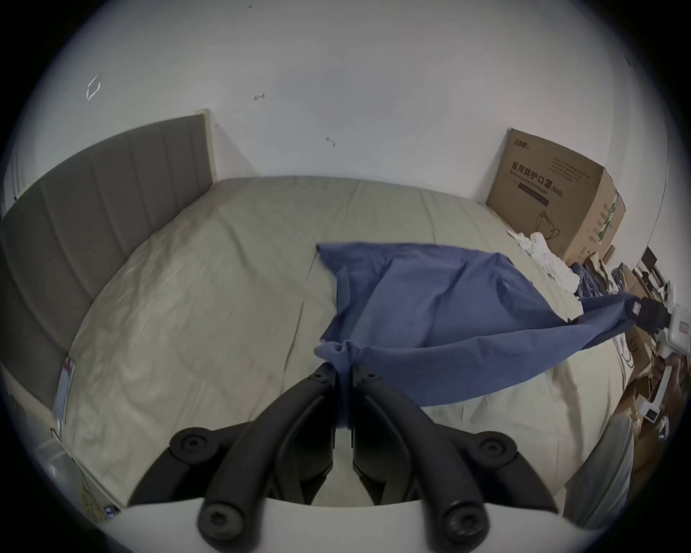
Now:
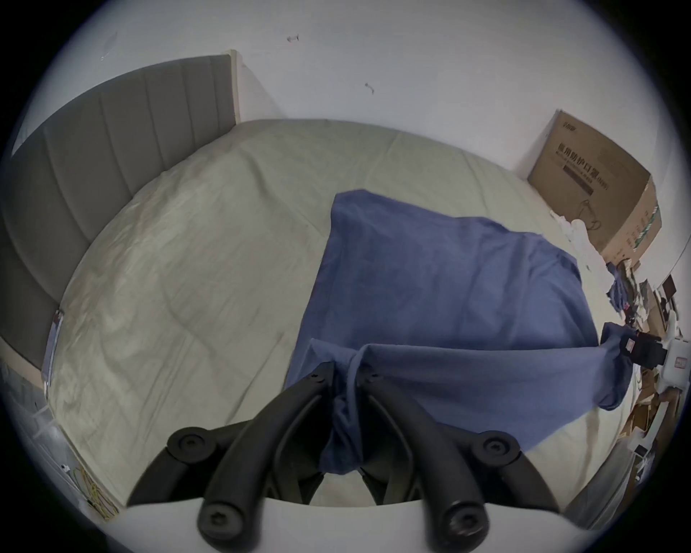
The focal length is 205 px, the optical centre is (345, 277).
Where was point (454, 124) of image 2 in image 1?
[409, 165]
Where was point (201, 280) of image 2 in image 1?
[206, 339]
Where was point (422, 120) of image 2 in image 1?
[380, 166]
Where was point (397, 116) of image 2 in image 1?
[357, 165]
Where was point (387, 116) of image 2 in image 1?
[348, 167]
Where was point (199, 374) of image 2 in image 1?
[215, 408]
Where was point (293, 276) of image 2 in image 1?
[276, 333]
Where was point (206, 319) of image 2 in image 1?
[214, 369]
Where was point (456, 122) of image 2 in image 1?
[411, 163]
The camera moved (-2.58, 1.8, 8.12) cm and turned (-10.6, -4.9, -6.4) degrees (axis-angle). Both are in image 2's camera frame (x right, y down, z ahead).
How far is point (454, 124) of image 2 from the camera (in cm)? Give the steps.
Same point in image 1: (409, 165)
Lens distortion: too large to triangulate
Estimated depth ≈ 65.0 cm
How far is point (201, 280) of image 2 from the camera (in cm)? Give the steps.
Same point in image 1: (206, 339)
Lens distortion: too large to triangulate
Estimated depth ≈ 19.6 cm
